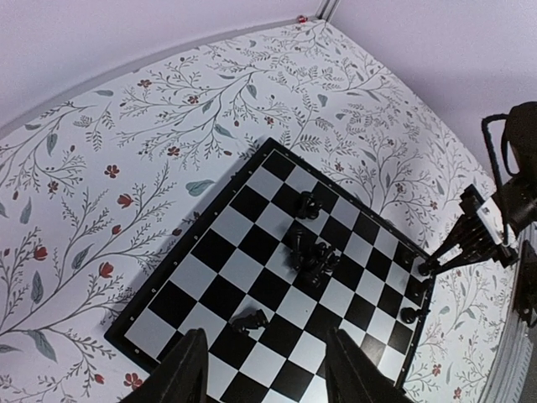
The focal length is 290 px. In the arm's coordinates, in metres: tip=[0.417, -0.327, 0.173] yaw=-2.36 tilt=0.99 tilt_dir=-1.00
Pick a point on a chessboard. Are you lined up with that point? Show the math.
Chessboard: at (228, 270)
Going straight down, the gripper lands at: (214, 342)
Offset right in the image ≈ 0.009 m
Offset up in the image ≈ 0.066 m
Image right, in the arm's axes = (cos(yaw), sin(yaw)) = (cos(-2.36), sin(-2.36)) = (-0.710, -0.704)
Image up, in the arm's axes = (-sin(yaw), cos(yaw)) = (0.704, -0.710)
Move = offset right × image right + offset up × image up = 0.009 × (-0.710, -0.704) + 0.066 × (0.704, -0.710) = (0.040, -0.053) m
Target = tip + move = (0.417, -0.327) + (0.040, -0.053) = (0.457, -0.380) m
Distance to move = √(0.040² + (-0.053)²) = 0.066 m
Lined up (within 0.02 m)? 0.066 ≥ 0.02, so no
